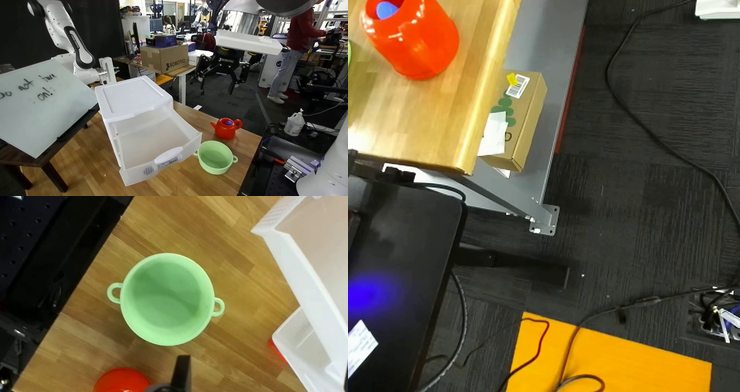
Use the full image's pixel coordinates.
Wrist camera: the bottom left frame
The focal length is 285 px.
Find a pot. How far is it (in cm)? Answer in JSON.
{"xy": [166, 300], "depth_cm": 52.2}
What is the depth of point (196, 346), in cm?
57.0
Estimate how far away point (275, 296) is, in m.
0.57
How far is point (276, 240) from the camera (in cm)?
27.1
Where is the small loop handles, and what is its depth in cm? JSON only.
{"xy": [222, 306], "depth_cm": 51.5}
